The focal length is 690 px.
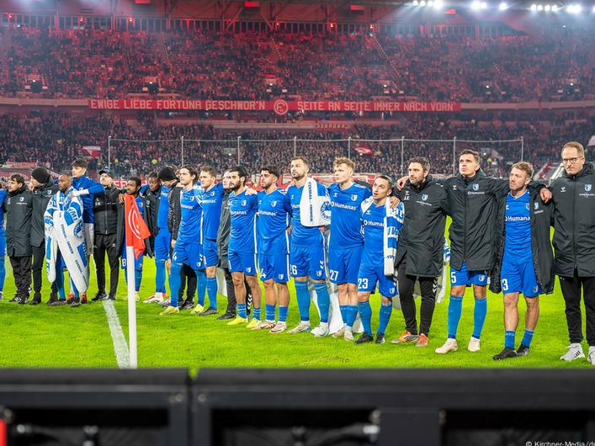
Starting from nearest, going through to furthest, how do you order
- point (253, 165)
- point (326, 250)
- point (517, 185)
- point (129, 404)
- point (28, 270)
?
point (129, 404), point (517, 185), point (326, 250), point (28, 270), point (253, 165)

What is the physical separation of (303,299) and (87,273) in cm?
432

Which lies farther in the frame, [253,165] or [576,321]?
[253,165]

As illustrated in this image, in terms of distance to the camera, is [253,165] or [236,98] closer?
[253,165]

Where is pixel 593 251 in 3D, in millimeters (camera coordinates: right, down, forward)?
(3220, 307, 7712)

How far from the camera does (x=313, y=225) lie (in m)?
9.26

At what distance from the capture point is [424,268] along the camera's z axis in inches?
333

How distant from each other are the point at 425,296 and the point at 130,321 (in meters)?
4.19

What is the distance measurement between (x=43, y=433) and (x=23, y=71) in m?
51.3

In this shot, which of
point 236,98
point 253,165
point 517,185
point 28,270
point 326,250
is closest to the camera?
point 517,185

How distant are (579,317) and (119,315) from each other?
6666 mm

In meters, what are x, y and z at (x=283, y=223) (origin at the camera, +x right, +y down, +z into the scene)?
(-0.20, 0.01, 9.73)

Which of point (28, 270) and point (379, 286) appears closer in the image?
point (379, 286)

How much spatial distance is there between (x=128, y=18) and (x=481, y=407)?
56231mm

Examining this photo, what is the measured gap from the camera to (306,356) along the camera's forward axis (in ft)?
26.7

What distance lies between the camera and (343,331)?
9521 millimetres

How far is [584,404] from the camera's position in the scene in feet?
7.60

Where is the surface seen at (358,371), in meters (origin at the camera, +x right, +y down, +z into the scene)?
(0.21, 0.51, 2.38)

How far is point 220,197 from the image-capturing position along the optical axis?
36.1ft

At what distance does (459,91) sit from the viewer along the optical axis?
183 feet

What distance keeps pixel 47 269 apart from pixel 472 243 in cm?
720

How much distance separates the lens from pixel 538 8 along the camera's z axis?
53.0 m

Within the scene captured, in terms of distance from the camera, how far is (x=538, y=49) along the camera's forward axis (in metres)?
57.8
